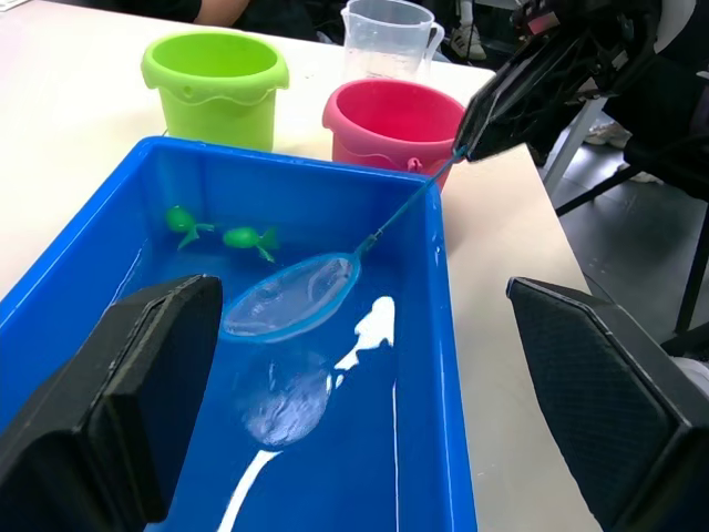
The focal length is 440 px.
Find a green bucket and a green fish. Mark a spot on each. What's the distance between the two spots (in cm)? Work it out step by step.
Green bucket: at (217, 80), depth ~ 29.8 cm
Green fish: at (242, 237), depth ~ 29.3 cm
Gap in the image plane ~ 11.0 cm
Depth gap = 29.8 - 29.3 = 0.5 cm
Straight-line distance = sqrt(gap in the image plane**2 + depth gap**2) = sqrt(11.0**2 + 0.5**2) = 11.0 cm
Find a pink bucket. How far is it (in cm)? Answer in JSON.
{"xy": [390, 124], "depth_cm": 38.2}
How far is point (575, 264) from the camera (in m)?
0.361
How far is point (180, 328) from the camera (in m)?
0.071
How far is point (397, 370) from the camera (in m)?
0.242
